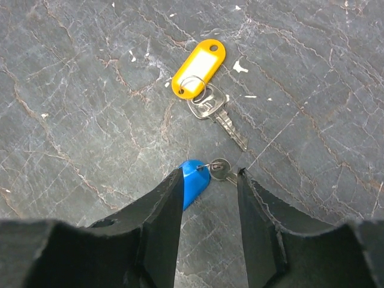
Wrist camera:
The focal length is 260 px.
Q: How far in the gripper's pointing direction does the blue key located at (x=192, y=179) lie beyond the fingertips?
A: I'd say 0.5 cm.
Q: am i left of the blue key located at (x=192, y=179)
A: no
